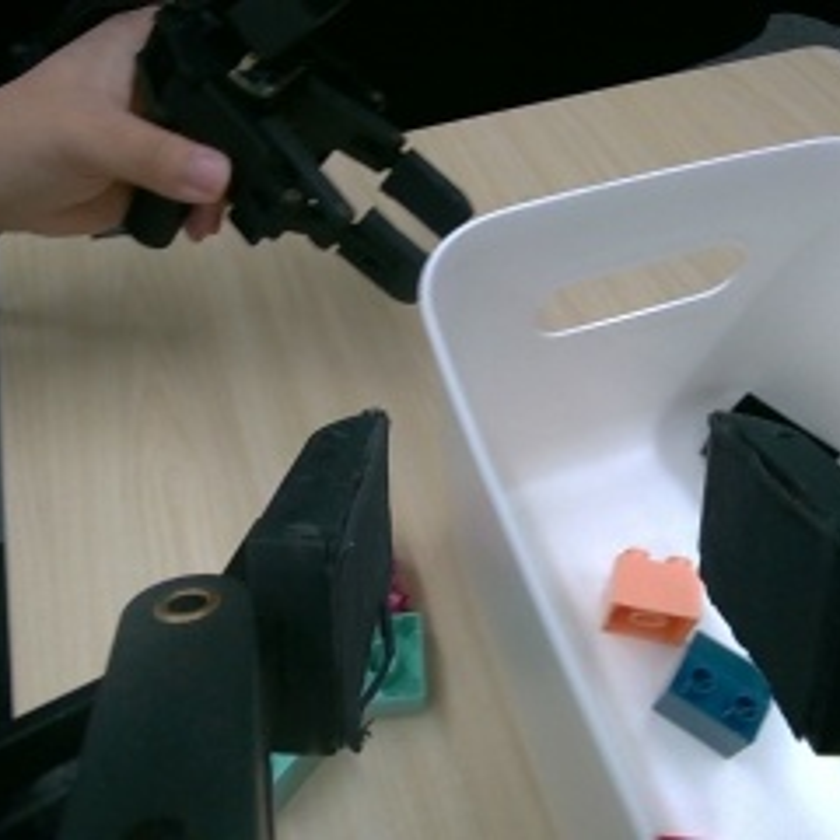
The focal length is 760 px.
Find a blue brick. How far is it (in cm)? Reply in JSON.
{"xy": [719, 694], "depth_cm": 25.8}
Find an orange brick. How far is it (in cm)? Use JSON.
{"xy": [652, 593], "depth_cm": 28.2}
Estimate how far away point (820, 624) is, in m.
0.074
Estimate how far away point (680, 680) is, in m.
0.258
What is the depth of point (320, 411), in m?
0.364
